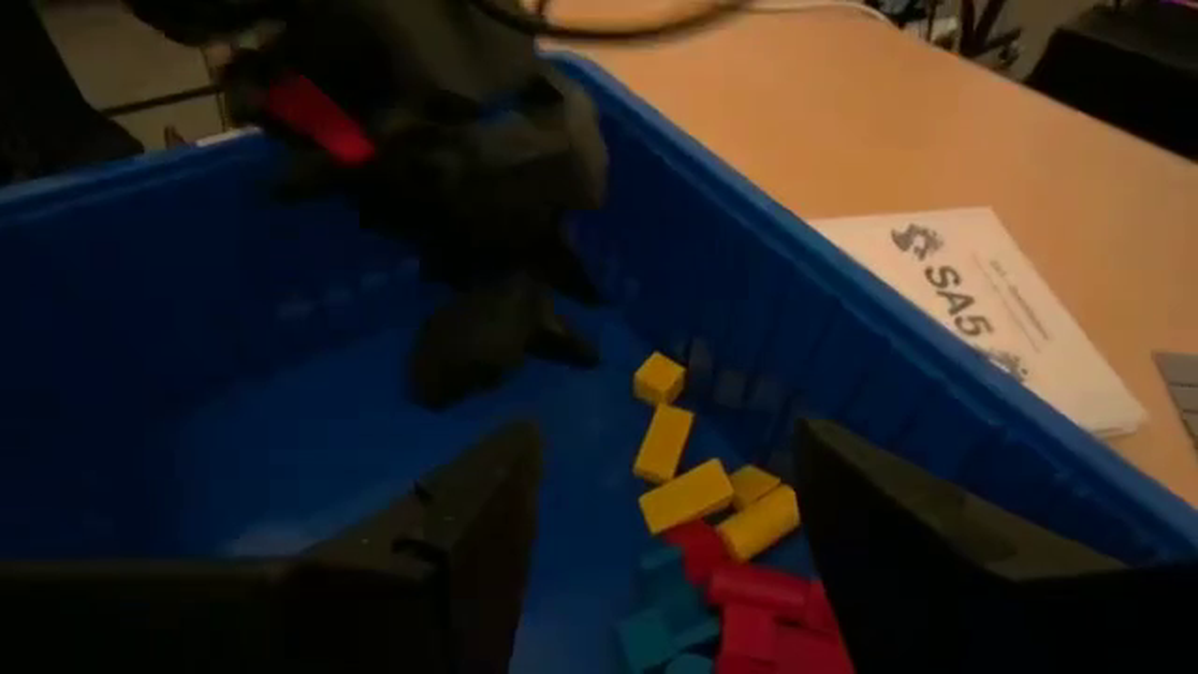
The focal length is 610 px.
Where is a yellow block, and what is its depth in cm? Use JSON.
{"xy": [693, 497], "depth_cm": 43.5}
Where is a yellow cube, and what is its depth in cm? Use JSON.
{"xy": [751, 478], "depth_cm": 44.8}
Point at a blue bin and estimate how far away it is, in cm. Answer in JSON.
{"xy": [214, 429], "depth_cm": 47.7}
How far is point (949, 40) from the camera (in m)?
2.15
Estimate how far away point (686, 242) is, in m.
0.42
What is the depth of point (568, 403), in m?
0.50
